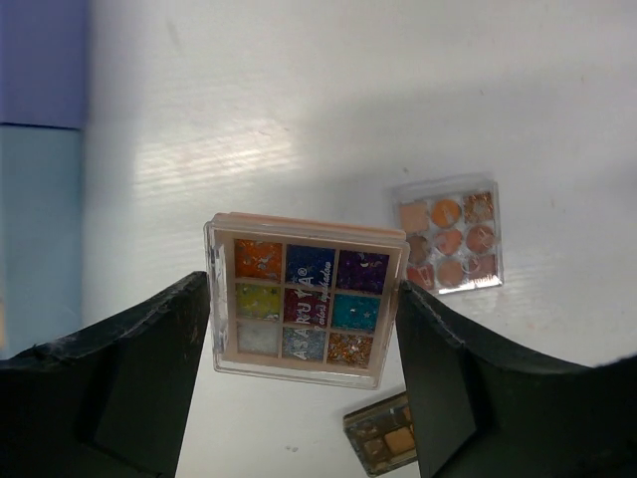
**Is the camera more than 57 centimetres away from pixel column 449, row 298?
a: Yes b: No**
b

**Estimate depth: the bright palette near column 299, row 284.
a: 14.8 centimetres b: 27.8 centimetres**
a

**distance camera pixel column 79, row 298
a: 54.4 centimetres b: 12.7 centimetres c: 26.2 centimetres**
c

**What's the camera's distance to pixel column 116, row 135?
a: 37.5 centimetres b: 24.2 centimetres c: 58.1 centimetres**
b

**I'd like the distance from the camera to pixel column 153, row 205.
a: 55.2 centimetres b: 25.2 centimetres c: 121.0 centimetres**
b

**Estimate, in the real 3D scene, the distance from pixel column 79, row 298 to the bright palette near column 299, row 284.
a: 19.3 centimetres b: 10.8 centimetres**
a

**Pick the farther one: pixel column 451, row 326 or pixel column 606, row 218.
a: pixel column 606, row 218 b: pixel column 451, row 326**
a

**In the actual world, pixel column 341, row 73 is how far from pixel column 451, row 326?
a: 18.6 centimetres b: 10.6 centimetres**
a

